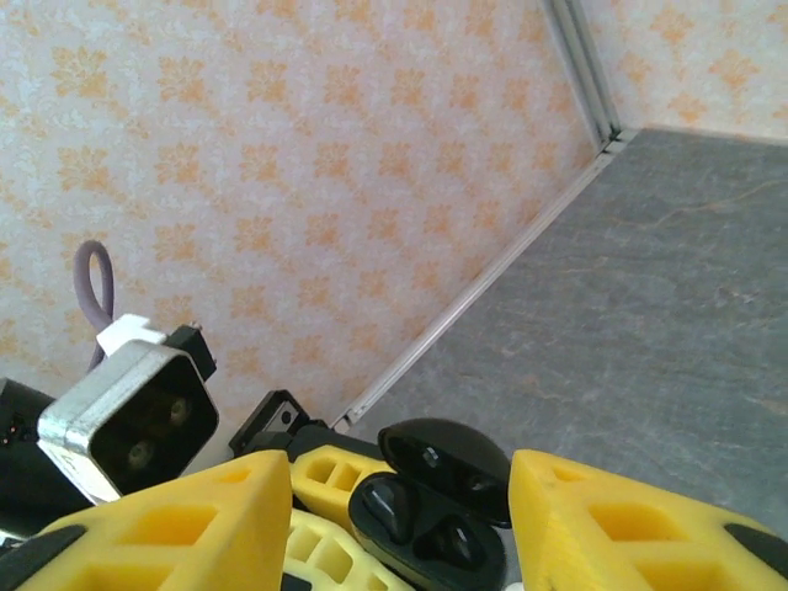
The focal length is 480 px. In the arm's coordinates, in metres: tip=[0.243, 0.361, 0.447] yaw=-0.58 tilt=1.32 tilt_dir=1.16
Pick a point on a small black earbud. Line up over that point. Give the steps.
Small black earbud: pixel (389, 499)
Where the gripper would land: (516, 557)
Offset right in the picture ≈ -0.027 m
Offset up in the picture ≈ 0.014 m
Picture right, in the arm's axes = (cos(yaw), sin(yaw)) = (cos(-0.58), sin(-0.58)) = (0.836, -0.548)
Picture up, in the arm's axes = (-sin(yaw), cos(yaw)) = (0.548, 0.836)
Move = offset right * picture right + offset up * picture up = -0.027 * (0.836, -0.548) + 0.014 * (0.548, 0.836) = (-0.015, 0.026) m
Target = tip + move = (0.243, 0.361) + (-0.015, 0.026) = (0.228, 0.387) m
Length of the move = sqrt((-0.015)^2 + 0.026^2) = 0.030 m
Lined up already (within 0.02 m)? 0.030 >= 0.02, so no
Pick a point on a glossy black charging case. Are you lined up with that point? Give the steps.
Glossy black charging case: pixel (425, 517)
Where the gripper would land: (516, 557)
Offset right in the picture ≈ -0.020 m
Offset up in the picture ≈ 0.011 m
Picture right, in the arm's axes = (cos(yaw), sin(yaw)) = (cos(-0.58), sin(-0.58)) = (0.836, -0.548)
Picture up, in the arm's axes = (-sin(yaw), cos(yaw)) = (0.548, 0.836)
Move = offset right * picture right + offset up * picture up = -0.020 * (0.836, -0.548) + 0.011 * (0.548, 0.836) = (-0.011, 0.020) m
Target = tip + move = (0.243, 0.361) + (-0.011, 0.020) = (0.232, 0.381) m
Length of the move = sqrt((-0.011)^2 + 0.020^2) = 0.023 m
Lined up (within 0.02 m)? 0.023 >= 0.02, so no
